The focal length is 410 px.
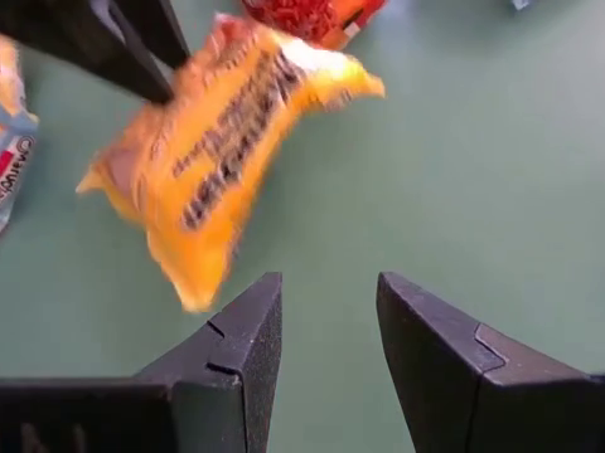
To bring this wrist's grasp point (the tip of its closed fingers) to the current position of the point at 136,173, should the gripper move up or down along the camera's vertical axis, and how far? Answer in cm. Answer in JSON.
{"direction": "up", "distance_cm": 4.0}

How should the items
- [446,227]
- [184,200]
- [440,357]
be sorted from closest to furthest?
1. [440,357]
2. [184,200]
3. [446,227]

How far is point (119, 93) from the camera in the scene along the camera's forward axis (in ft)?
0.892

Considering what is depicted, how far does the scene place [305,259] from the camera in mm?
202

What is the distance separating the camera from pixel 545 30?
0.237m

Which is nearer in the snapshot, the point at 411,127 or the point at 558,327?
the point at 558,327

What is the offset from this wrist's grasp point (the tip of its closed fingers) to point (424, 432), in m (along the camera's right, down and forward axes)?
(0.014, 0.021, -0.031)

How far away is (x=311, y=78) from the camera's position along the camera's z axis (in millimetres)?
159

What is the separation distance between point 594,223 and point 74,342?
0.255 metres

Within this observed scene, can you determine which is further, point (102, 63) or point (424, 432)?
point (102, 63)

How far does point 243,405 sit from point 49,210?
0.229 metres

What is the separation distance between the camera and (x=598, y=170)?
19.7 cm

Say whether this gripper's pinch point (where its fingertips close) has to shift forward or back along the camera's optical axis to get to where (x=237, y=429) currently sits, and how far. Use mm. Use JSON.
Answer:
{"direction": "back", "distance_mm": 49}

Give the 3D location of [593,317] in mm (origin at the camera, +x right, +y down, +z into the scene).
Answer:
(121, 38, 171)

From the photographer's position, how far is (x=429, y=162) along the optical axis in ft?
0.700

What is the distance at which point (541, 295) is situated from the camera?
0.583ft

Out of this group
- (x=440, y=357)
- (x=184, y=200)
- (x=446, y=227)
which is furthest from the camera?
(x=446, y=227)

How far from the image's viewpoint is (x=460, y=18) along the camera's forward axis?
0.824ft

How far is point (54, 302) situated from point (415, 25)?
26.4 centimetres

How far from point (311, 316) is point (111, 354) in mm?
100

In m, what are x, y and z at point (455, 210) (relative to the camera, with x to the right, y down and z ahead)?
(0.074, -0.008, 0.200)

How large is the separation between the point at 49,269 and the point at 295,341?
144 mm

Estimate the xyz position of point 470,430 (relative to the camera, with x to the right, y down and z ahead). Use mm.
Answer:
(25, 30, 61)

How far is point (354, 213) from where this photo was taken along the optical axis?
0.208m

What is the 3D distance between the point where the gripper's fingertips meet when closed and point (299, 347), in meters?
0.085

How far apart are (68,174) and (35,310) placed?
0.276 ft
